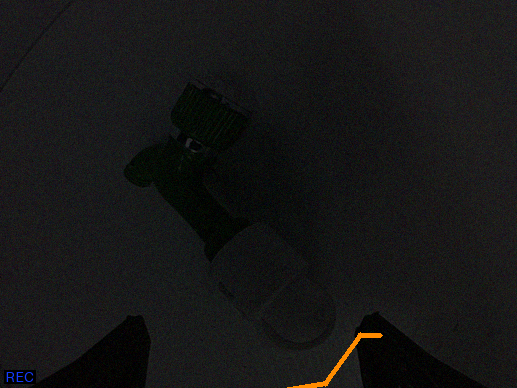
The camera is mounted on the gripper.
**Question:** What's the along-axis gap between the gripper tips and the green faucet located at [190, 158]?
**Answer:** approximately 7.2cm

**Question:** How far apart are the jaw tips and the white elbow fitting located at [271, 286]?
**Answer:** approximately 2.0cm

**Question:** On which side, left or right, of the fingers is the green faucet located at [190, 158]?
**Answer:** left

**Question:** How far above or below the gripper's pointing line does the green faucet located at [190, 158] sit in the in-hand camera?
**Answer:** up 4.2cm

